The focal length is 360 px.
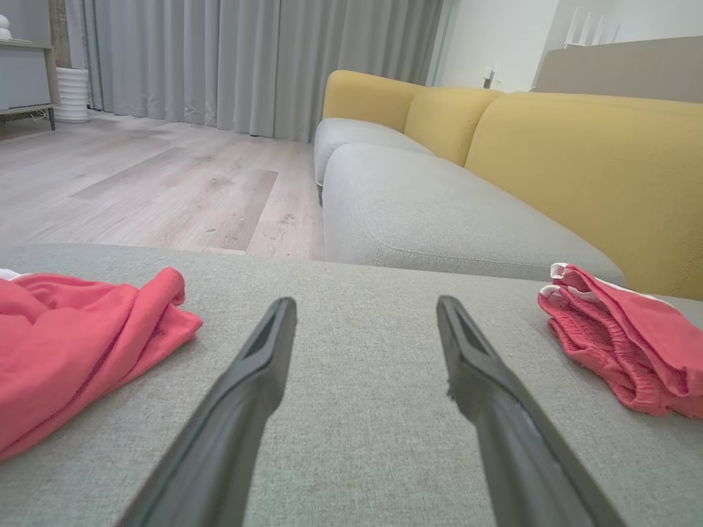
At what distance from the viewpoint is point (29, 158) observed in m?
1.739

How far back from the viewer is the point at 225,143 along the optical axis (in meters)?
2.889

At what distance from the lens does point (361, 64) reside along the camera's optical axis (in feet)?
10.923

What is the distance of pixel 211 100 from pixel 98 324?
365.9 centimetres

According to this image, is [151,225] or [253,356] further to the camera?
[151,225]

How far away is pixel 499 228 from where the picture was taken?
700mm

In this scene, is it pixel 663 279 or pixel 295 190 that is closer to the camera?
pixel 663 279

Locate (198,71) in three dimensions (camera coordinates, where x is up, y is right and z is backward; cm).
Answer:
(169.2, -134.8, -323.0)

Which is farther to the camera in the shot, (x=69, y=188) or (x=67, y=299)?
(x=69, y=188)

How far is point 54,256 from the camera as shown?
347 millimetres

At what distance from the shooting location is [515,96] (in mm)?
1384

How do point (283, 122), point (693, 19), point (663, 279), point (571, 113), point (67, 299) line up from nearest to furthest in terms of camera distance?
point (67, 299)
point (663, 279)
point (571, 113)
point (693, 19)
point (283, 122)

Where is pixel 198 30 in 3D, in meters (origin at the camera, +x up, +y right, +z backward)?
(1.976, -1.291, -3.102)

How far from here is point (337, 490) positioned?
16.9cm

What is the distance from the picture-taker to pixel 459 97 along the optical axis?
1.799m

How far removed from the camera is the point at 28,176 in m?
1.529

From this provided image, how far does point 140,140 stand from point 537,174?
2469mm

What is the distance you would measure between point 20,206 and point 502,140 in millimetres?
1753

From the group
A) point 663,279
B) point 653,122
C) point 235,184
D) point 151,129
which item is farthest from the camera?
point 151,129

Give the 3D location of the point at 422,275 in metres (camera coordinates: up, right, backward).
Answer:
(-0.015, 0.084, -0.426)

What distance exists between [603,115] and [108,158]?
223.7 centimetres

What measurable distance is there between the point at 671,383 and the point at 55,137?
290.6 cm

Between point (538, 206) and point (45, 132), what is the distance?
280.3 centimetres
